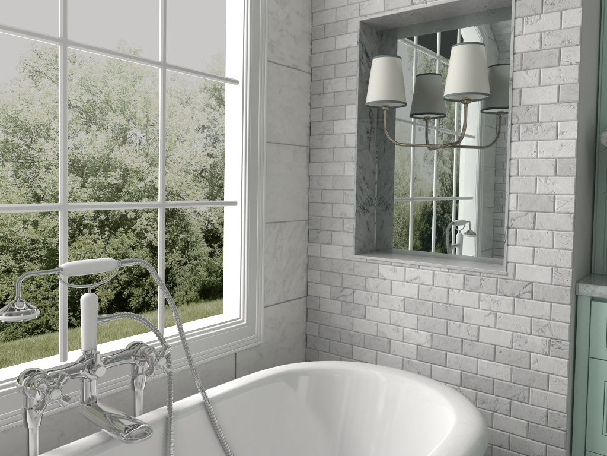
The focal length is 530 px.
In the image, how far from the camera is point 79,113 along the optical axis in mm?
7010

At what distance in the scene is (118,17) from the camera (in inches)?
292

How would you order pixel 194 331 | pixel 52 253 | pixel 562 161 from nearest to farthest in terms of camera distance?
pixel 562 161, pixel 194 331, pixel 52 253

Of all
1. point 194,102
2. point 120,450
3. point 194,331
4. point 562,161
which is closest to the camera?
point 120,450

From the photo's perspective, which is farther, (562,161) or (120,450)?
(562,161)

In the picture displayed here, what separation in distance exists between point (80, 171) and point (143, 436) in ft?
20.7

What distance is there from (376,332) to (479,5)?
1.49 m

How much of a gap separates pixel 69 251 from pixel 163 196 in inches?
223

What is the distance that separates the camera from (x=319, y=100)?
2.58 m

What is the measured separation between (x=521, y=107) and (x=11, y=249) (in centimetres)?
626

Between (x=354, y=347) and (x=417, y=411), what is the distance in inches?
23.7

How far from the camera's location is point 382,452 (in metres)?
1.96

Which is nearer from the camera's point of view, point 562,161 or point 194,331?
point 562,161

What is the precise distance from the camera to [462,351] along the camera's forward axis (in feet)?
7.12

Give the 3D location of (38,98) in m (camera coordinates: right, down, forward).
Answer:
(-3.31, -1.35, 6.58)

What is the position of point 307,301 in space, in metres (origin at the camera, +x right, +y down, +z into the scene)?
(0.02, 0.48, 2.66)

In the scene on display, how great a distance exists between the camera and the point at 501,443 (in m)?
2.08

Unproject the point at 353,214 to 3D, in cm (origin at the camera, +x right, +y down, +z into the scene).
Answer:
(24, 4, 248)

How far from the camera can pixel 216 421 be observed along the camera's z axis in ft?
5.80

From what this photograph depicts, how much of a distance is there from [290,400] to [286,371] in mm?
110

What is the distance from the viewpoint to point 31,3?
21.2ft

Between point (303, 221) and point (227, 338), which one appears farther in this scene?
point (303, 221)

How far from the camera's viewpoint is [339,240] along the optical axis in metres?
2.53
